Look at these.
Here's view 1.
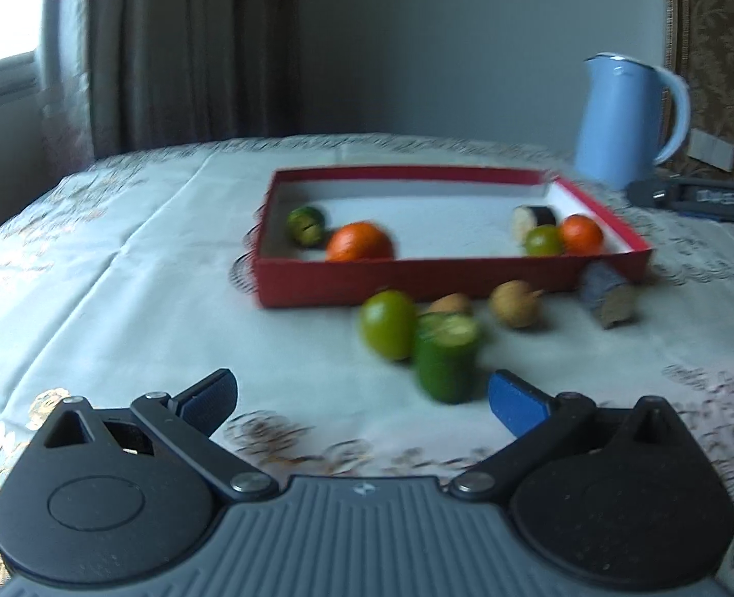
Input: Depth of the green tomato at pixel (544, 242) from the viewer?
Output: around 10.8 in
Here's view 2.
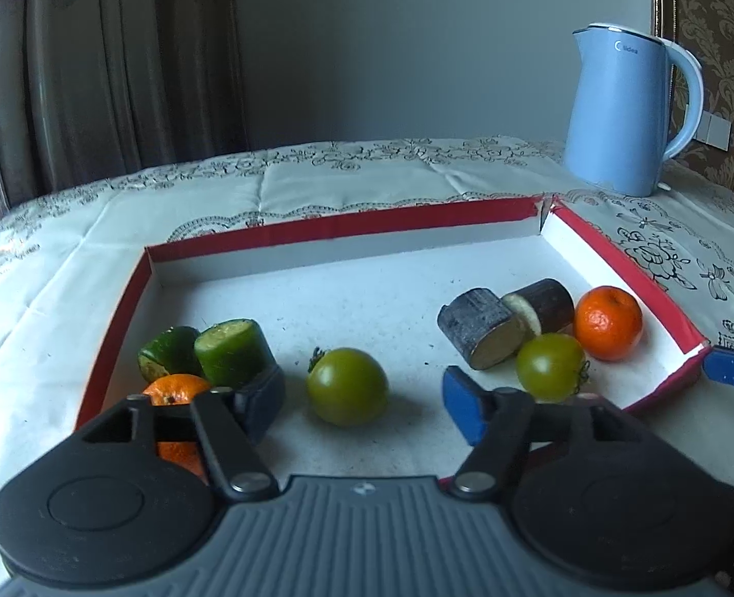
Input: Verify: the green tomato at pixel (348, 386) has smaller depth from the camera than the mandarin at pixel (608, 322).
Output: yes
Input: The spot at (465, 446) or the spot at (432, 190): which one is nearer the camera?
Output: the spot at (465, 446)
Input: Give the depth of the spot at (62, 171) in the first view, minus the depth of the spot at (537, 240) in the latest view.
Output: 11.9 in
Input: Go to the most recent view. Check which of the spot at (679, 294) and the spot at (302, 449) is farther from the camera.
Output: the spot at (679, 294)
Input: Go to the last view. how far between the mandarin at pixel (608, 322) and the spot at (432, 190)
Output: around 10.2 in
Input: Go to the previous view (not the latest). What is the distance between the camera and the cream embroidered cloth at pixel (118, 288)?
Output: around 9.7 in
